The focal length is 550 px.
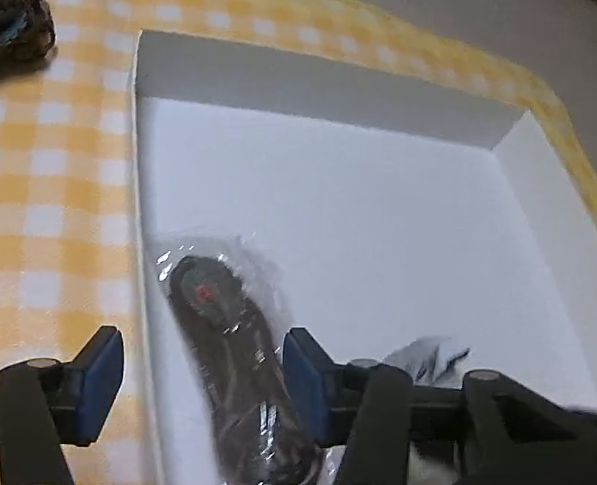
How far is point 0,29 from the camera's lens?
0.27 metres

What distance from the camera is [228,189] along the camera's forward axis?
0.31 m

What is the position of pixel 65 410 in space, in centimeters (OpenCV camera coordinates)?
(-4.4, 3.3, 9.5)

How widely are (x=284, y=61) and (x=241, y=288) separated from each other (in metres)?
0.16

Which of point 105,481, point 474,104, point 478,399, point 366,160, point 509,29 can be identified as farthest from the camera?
point 509,29

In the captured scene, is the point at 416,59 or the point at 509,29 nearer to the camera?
the point at 416,59

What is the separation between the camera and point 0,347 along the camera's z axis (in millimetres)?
213

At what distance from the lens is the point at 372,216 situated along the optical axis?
1.144ft

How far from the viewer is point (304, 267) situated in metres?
0.30

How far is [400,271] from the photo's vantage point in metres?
0.33

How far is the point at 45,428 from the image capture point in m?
0.07

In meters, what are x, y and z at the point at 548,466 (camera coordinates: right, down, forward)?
(0.037, 0.032, 0.068)

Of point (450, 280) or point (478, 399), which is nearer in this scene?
point (478, 399)

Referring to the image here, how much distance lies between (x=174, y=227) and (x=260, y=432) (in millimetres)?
118

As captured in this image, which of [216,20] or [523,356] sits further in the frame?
[216,20]

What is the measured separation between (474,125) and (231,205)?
0.762 ft

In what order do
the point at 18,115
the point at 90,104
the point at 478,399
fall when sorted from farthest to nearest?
the point at 90,104 > the point at 18,115 > the point at 478,399

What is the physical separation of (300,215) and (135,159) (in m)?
0.11

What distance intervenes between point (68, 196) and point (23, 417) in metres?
0.21

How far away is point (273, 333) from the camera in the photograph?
0.26m

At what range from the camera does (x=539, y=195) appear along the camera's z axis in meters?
0.42

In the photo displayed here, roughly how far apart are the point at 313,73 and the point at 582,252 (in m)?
0.24

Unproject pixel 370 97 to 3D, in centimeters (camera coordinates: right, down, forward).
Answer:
(5.3, -10.2, 38.0)
